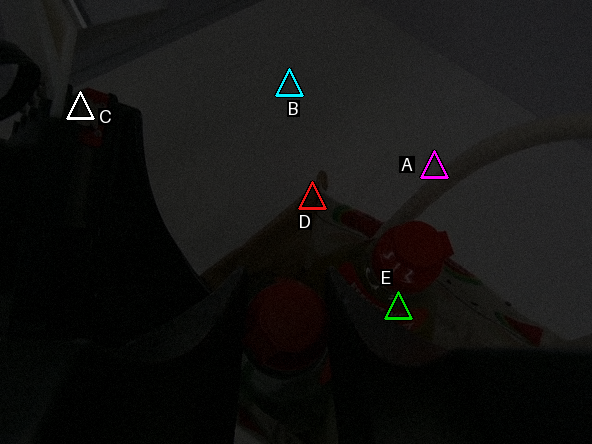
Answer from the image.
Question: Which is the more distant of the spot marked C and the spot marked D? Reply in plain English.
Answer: In this photo, of the spot marked C and the spot marked D, the more distant one is the spot marked D.

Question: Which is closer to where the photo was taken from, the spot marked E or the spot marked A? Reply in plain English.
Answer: Out of the spot marked E and the spot marked A, closest to the camera is the spot marked E.

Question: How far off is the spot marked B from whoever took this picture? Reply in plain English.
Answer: The spot marked B lies at roughly 48.4 cm from the camera.

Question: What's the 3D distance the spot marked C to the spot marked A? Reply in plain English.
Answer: The spot marked A lies at a distance from the spot marked C of about 39.3 cm.

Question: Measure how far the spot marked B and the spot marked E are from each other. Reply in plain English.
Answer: Between the spot marked B and the spot marked E, the distance is 39.9 cm.

